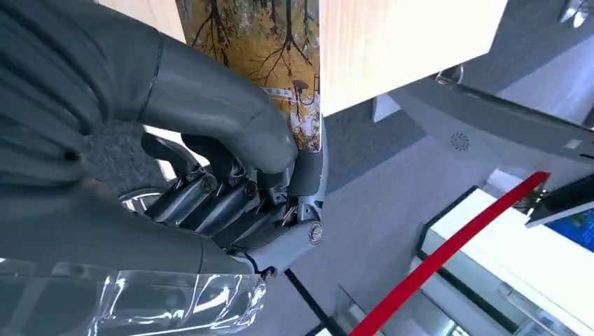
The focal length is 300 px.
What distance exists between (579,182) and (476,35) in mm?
898

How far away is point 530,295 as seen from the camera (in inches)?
95.19

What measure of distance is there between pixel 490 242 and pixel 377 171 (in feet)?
5.08

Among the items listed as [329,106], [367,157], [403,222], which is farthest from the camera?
[403,222]

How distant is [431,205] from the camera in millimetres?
3005

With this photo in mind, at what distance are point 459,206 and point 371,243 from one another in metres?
1.32

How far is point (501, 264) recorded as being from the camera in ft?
8.57

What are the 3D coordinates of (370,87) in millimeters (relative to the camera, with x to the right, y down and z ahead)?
(100, -114, 419)

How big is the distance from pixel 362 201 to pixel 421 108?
0.89 m

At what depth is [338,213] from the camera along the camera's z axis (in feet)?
6.75

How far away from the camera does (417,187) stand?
8.574 feet

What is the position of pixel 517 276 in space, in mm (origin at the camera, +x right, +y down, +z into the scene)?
(1855, 893, 2527)

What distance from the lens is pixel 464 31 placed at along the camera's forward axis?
19.48 inches

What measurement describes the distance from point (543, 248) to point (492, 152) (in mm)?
2137

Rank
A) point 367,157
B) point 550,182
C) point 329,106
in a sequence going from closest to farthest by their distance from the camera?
point 329,106 → point 550,182 → point 367,157

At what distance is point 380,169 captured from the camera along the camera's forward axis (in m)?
2.12

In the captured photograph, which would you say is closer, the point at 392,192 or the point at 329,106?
the point at 329,106

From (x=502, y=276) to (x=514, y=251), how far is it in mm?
302

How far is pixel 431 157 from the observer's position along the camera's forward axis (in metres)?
2.49

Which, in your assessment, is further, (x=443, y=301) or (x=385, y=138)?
(x=443, y=301)

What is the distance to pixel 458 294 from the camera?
3.12 meters

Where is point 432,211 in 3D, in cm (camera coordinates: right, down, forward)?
(138.6, 41.9, 310.6)

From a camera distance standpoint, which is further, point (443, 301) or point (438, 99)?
point (443, 301)
